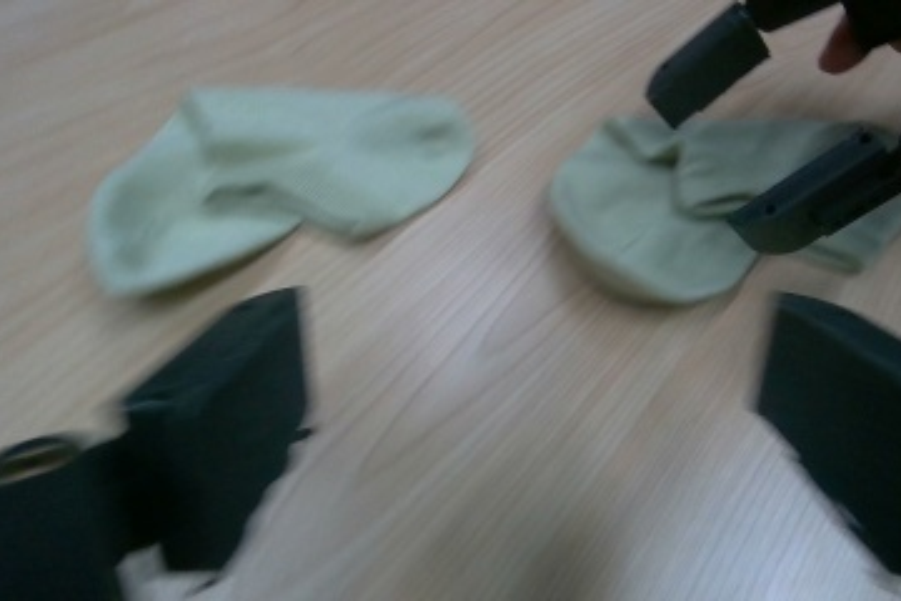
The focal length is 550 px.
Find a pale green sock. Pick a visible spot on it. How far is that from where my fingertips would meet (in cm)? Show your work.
Where the fingertips would meet: pixel (529, 337), depth: about 11.4 cm
Pale green sock: pixel (264, 159), depth: about 20.3 cm
Forward = object depth - fingertip depth = 20.3 - 11.4 = 8.9 cm
Right of the fingertips: about -9.2 cm
Down from the fingertips: about -6.1 cm
Distance = sqrt(forward^2 + right^2 + down^2) = sqrt(8.9^2 + (-9.2)^2 + (-6.1)^2) = 14.2 cm
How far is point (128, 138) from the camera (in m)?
0.22
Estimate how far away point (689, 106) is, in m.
0.20
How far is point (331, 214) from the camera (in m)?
0.19
